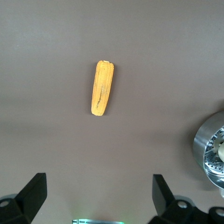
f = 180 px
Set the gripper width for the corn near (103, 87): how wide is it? 1.9 in
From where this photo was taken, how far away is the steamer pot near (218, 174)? 23.4 in
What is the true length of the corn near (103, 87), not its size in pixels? 6.1 in
